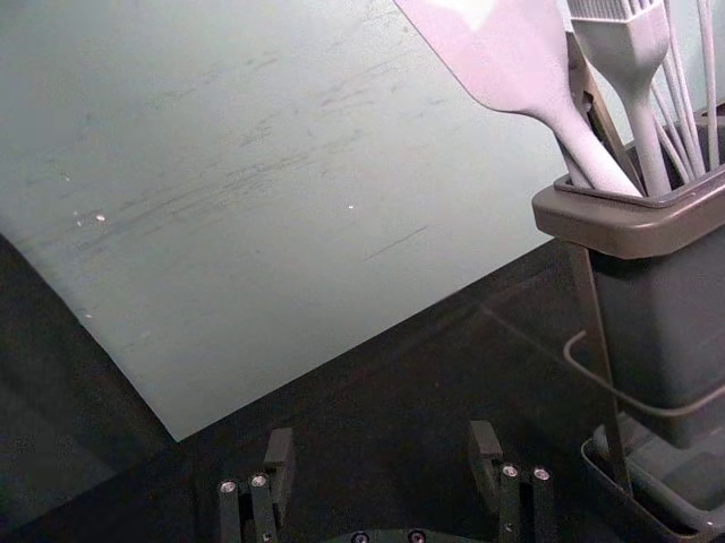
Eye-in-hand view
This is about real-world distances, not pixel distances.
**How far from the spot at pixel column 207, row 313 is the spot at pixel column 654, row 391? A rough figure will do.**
roughly 613 mm

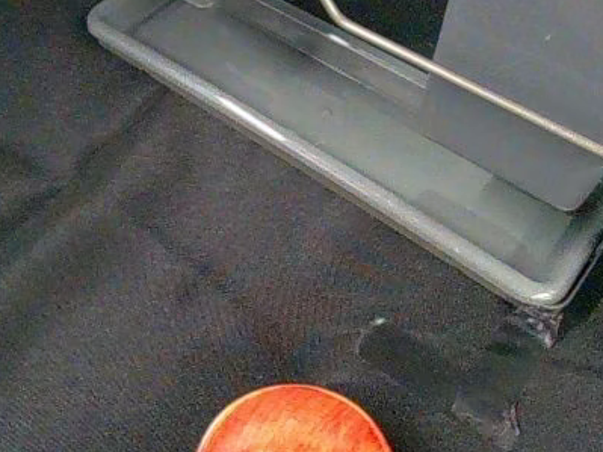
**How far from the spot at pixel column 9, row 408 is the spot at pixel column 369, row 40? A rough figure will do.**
roughly 175 mm

